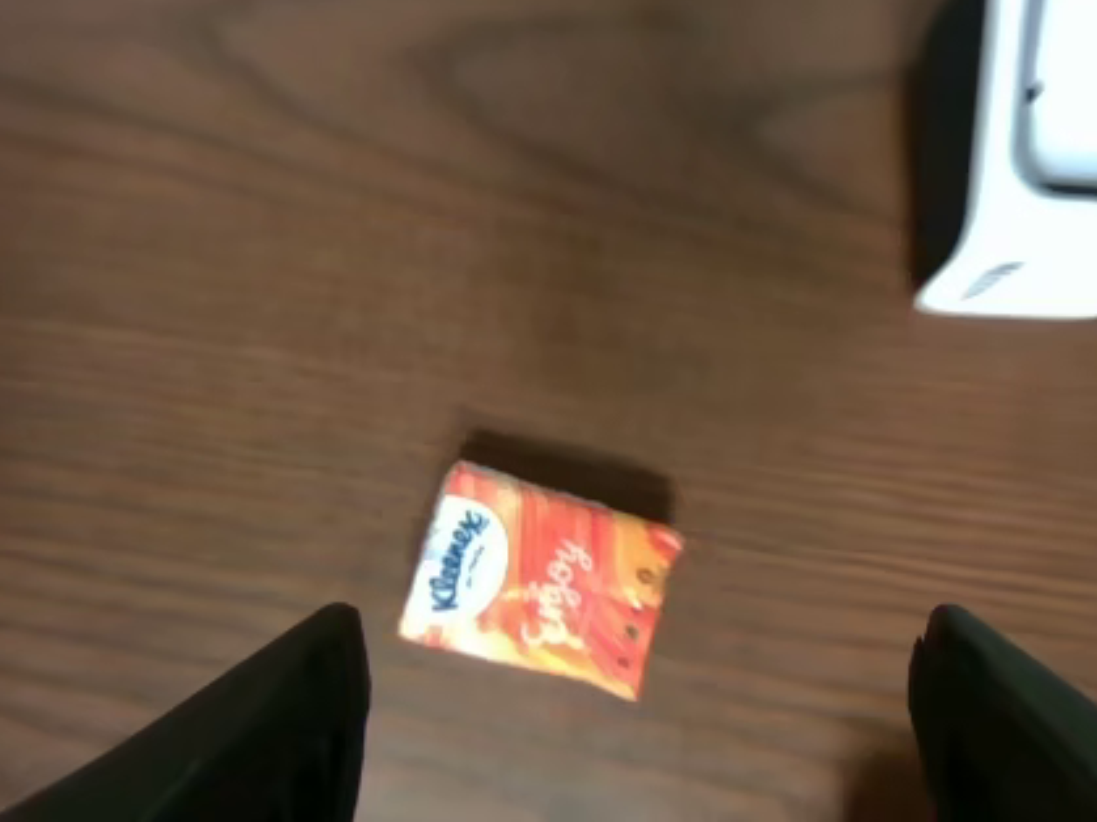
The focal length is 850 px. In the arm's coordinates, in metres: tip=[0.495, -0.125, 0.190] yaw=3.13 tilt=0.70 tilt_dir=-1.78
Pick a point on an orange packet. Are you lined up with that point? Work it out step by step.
Orange packet: at (543, 564)
Spot straight below the gripper: (543, 591)
Gap right in the image ~ -0.001 m
Gap up in the image ~ 0.008 m
Image right, in the arm's axes = (cos(yaw), sin(yaw)) = (cos(3.13), sin(3.13)) = (-1.000, 0.012)
Image up, in the arm's axes = (-sin(yaw), cos(yaw)) = (-0.012, -1.000)
Move = gap right * image right + gap up * image up = -0.001 * (-1.000, 0.012) + 0.008 * (-0.012, -1.000) = (0.001, -0.008) m
New position = tip + move = (0.495, -0.125) + (0.001, -0.008) = (0.496, -0.133) m
Length of the move = sqrt(0.001**2 + (-0.008)**2) = 0.008 m
Lined up (within 0.02 m)? 0.008 < 0.02, so yes
